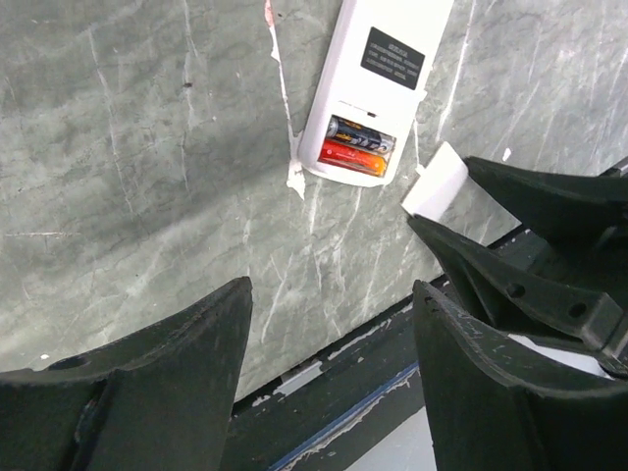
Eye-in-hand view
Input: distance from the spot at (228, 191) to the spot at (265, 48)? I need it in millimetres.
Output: Around 62 millimetres, point to point.
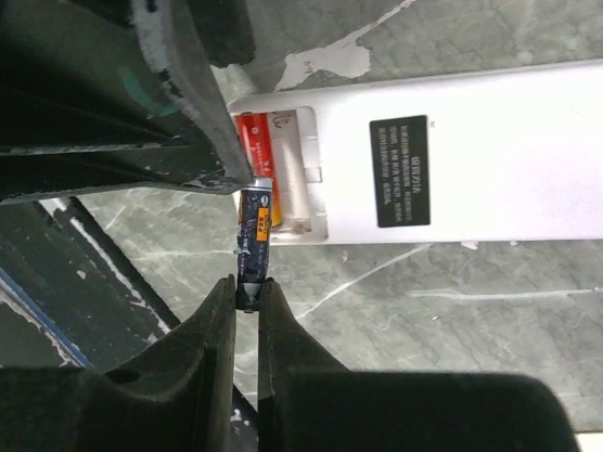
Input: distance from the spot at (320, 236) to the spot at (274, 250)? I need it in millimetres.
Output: Around 31 millimetres, point to point.
